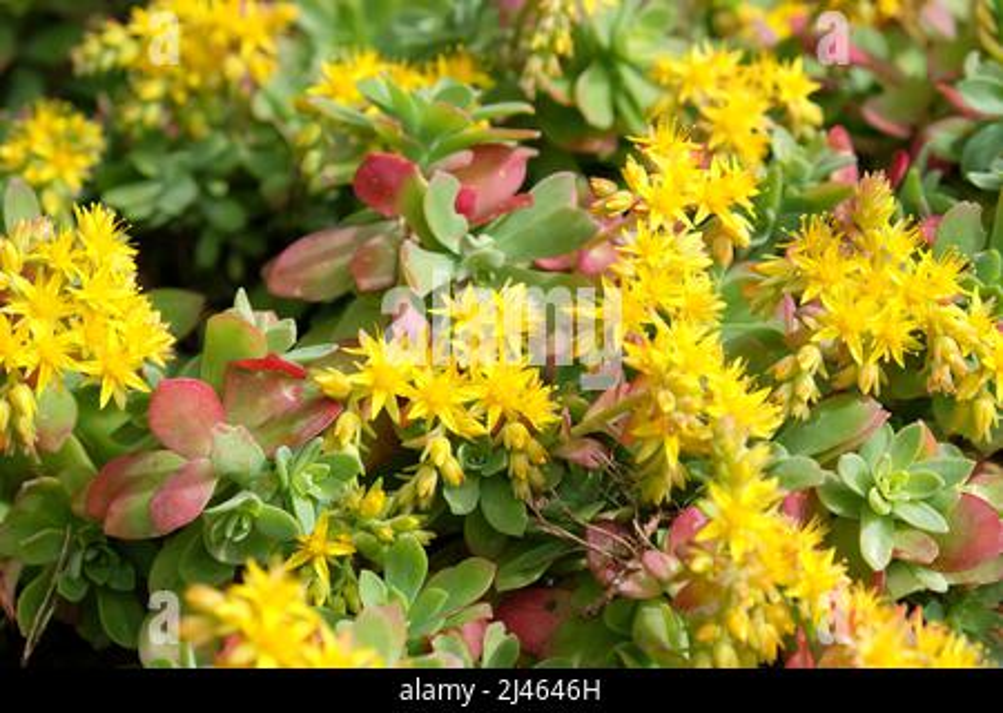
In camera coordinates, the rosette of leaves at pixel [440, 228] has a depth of 16.8 inches.
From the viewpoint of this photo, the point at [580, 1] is 18.5 inches away.
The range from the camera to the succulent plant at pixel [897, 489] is 15.5 inches.
